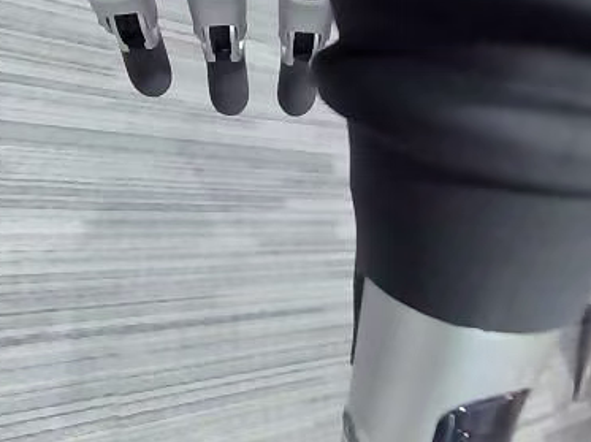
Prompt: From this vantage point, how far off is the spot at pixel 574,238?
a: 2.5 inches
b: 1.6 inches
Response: a

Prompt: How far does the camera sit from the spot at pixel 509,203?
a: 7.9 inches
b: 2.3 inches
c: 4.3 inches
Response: b

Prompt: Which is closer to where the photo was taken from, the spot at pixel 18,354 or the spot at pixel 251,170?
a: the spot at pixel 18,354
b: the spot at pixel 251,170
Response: a

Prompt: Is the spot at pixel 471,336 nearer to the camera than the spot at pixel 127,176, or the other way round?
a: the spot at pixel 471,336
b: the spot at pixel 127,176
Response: a

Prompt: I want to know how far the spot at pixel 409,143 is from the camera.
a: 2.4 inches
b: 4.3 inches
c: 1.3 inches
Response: a

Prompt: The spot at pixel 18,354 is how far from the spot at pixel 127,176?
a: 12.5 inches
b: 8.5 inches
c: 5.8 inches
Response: b

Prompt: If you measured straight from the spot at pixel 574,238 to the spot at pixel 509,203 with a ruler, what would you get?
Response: 0.5 inches

